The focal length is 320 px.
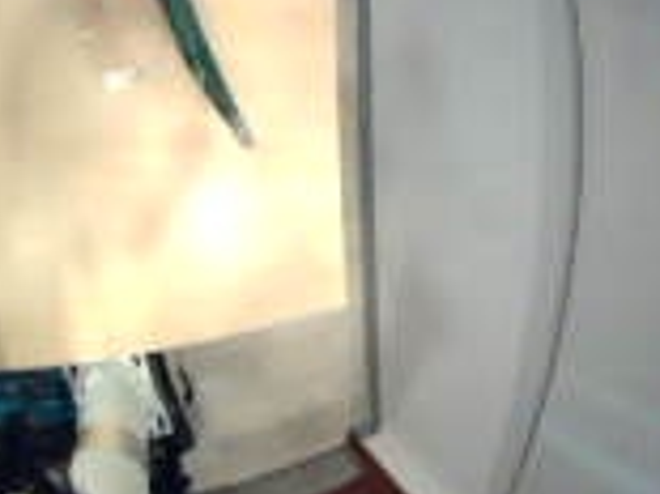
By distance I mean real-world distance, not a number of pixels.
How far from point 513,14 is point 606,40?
24.2 cm

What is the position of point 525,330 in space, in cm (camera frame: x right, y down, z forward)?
(48.2, 22.3, 70.6)

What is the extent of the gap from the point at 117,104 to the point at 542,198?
2.543ft

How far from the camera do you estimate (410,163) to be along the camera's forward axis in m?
1.00

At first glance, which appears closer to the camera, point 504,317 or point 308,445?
point 504,317

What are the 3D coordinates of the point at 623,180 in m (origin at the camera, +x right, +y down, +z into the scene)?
(0.535, -0.105, 0.427)

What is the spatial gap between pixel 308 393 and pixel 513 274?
1.05m

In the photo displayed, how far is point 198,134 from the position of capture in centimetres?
36.4

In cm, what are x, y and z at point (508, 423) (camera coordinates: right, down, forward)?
(50.5, 54.2, 79.8)

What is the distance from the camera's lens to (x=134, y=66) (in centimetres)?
30.9

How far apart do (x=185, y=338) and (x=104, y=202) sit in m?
0.20

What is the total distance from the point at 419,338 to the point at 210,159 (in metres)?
1.00

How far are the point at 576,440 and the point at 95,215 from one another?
1059 millimetres

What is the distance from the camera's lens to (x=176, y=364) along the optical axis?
3.612 feet

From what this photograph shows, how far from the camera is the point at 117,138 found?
0.33 metres

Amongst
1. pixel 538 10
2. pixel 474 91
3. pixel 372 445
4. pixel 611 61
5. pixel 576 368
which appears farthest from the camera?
pixel 372 445

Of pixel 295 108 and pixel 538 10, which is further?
pixel 538 10

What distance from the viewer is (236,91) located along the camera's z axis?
0.37 metres

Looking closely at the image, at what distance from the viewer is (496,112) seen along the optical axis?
0.66 meters

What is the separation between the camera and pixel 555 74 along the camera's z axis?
495 millimetres

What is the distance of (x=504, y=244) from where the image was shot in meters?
0.72

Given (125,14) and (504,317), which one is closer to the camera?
(125,14)

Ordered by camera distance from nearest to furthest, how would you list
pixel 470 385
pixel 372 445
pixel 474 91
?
1. pixel 474 91
2. pixel 470 385
3. pixel 372 445
